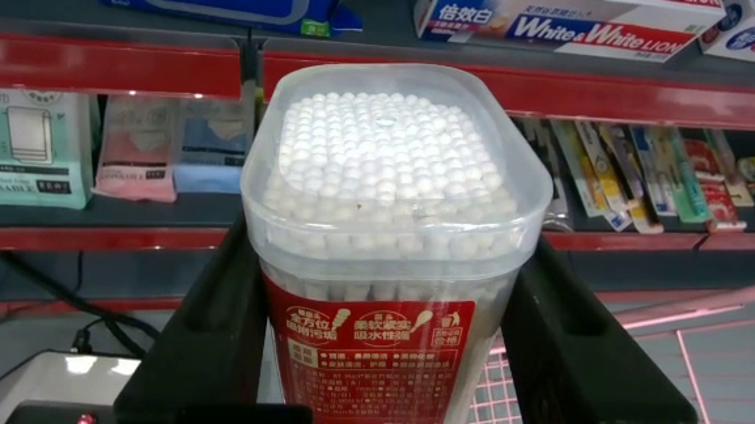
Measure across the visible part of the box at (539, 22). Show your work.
True size: about 23.5 cm
Edges: (415, 22), (715, 22)
Size in pixels = 715 - 415 = 300 px
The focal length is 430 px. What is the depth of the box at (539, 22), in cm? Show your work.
Depth = focal length * true size / size in pixels = 430 * 23.5 / 300 = 33.7 cm
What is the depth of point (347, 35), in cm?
32.1
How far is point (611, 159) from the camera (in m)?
0.810
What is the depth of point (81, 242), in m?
0.689
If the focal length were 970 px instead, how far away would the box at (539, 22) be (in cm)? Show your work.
Depth = focal length * true size / size in pixels = 970 * 23.5 / 300 = 76.0 cm
